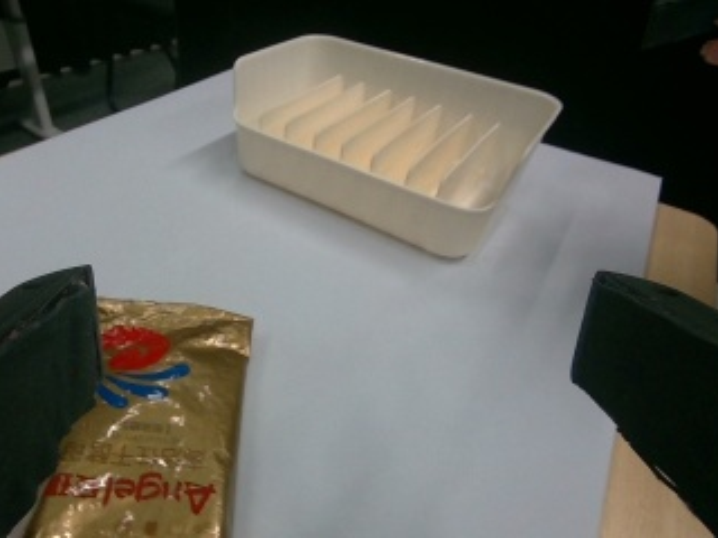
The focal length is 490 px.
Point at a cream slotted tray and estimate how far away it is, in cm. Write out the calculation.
Position in the image: (382, 106)
Opposite edges: (234, 104), (511, 179)
Size in the image = sqrt((511 - 234)^2 + (179 - 104)^2) = 287 px
Physical size: about 23.1 cm
Distance = focal length * physical size / size in the image = 490 * 23.1 / 287 = 39.4 cm
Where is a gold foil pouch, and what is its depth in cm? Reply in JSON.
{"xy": [142, 480], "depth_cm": 19.6}
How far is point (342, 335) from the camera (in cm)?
29.7
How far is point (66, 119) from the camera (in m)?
1.857
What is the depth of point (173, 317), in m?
0.270
